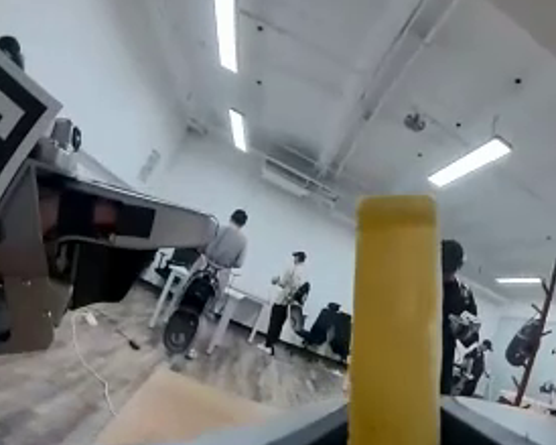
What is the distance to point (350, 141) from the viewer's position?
453.1 cm

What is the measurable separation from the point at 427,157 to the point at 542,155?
1690 millimetres

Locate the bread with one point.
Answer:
[396, 403]

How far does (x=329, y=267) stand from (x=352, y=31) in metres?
4.350

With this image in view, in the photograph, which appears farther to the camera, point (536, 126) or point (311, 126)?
point (311, 126)

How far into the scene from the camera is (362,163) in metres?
5.202

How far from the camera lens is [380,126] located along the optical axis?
4.045 m

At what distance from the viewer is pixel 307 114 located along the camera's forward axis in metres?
4.494

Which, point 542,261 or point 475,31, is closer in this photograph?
point 475,31

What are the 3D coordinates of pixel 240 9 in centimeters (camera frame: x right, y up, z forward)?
(-55.5, 229.1, 319.6)

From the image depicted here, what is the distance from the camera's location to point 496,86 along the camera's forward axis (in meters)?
2.382

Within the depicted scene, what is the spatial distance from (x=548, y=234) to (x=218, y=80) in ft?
19.825

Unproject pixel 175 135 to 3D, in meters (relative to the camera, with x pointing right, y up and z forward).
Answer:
(-2.086, 1.710, 6.411)

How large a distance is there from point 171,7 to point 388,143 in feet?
11.192

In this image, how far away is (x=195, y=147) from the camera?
21.695 ft

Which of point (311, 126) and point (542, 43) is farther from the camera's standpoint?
point (311, 126)

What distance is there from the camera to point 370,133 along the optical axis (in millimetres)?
4292

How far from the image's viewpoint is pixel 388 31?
246.5cm
